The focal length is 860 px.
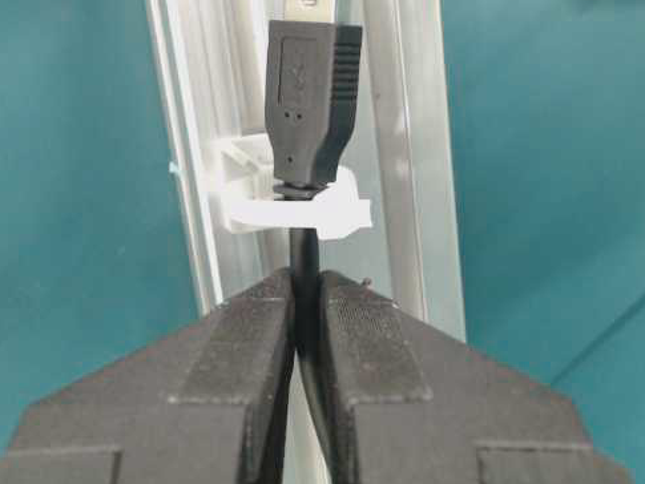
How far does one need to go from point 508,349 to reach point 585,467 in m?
0.176

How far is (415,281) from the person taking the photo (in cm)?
20.9

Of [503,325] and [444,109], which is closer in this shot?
[444,109]

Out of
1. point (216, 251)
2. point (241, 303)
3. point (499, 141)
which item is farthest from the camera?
point (499, 141)

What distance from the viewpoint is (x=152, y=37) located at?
0.656ft

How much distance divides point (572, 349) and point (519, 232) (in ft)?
0.142

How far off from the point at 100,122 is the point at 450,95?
0.299 ft

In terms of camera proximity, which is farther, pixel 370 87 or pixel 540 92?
pixel 540 92

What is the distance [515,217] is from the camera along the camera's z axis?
0.245 m

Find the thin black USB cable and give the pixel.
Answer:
[311, 121]

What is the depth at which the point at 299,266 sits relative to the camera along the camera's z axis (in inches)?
5.37

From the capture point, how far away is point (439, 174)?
0.201 m

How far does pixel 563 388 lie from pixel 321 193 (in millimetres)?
156

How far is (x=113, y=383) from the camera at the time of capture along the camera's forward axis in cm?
9.8

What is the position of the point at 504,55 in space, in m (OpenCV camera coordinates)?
(0.049, -0.050, 0.233)

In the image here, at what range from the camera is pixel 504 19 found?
9.08 inches

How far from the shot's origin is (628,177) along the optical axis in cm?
25.4

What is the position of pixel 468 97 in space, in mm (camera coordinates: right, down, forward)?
(39, -38, 232)
